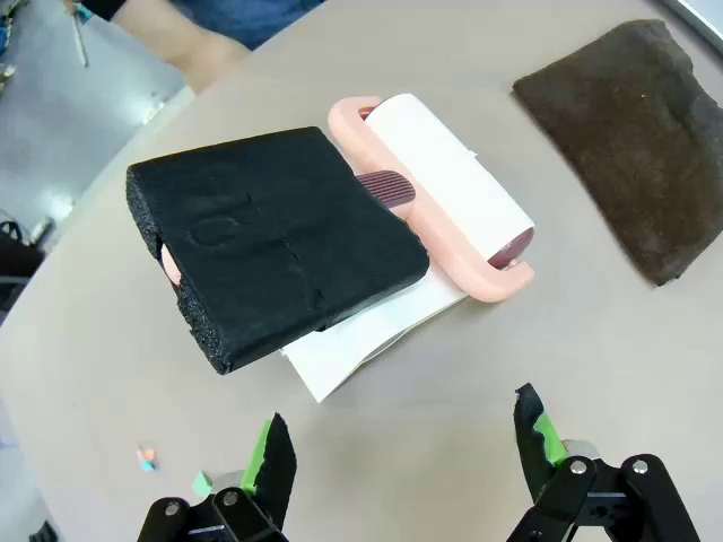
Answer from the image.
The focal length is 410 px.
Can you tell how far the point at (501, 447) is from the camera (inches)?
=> Close to 8.5 inches.
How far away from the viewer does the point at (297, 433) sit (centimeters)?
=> It's about 24.0 centimeters away.
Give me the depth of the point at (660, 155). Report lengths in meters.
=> Somewhere near 0.215 meters.
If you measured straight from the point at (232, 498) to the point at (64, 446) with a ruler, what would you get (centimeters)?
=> Around 31.3 centimeters, point to point.
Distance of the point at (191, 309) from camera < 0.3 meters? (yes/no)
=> yes
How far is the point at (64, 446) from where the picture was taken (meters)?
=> It's about 0.273 meters away.
